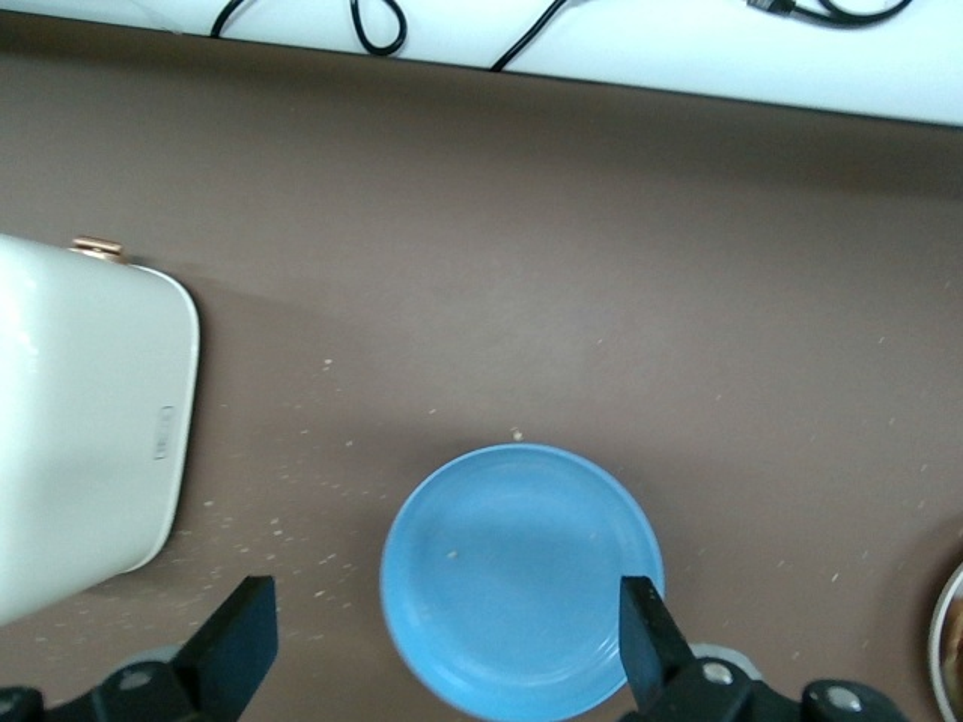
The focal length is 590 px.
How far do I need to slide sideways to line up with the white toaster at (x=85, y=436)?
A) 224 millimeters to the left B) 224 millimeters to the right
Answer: A)
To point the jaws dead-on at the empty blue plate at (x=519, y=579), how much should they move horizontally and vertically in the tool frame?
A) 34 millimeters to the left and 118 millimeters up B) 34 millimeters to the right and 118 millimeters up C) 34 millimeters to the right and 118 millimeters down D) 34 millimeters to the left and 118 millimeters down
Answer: C)
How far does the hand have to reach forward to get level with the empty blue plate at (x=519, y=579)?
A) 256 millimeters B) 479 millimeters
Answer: A)
